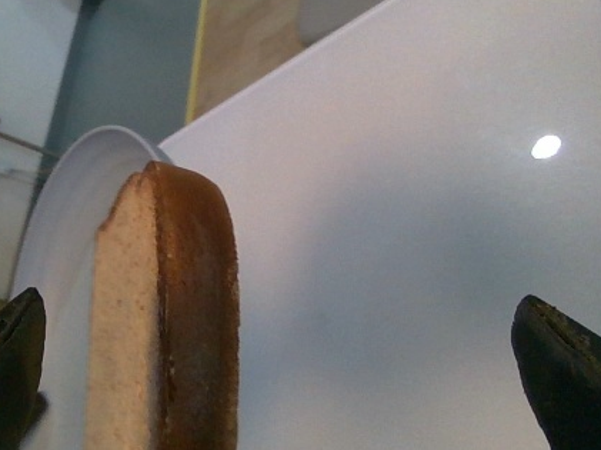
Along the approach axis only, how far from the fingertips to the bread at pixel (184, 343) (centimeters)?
2.0cm

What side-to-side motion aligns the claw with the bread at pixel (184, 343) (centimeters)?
Left 1.9cm

